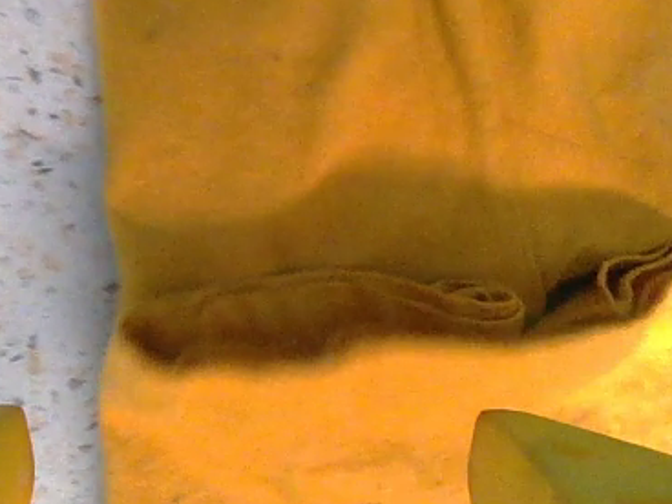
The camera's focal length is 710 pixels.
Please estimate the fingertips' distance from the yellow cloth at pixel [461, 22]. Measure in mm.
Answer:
115 millimeters
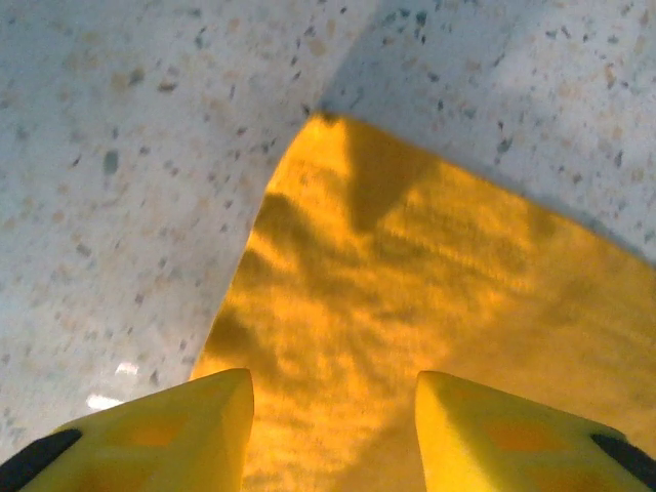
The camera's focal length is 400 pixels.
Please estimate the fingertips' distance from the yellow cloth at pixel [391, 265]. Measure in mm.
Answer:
34 millimeters
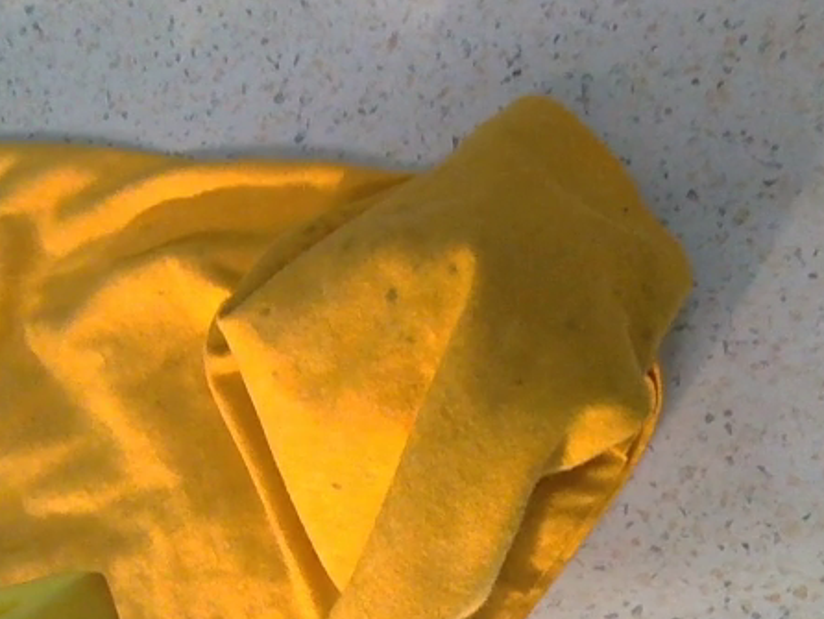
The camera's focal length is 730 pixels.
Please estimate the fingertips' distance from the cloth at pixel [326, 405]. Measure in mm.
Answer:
87 millimeters
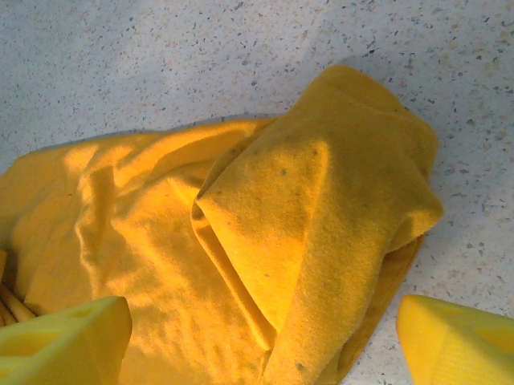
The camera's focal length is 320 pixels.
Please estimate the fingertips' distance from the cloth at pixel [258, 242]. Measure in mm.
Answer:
57 millimeters
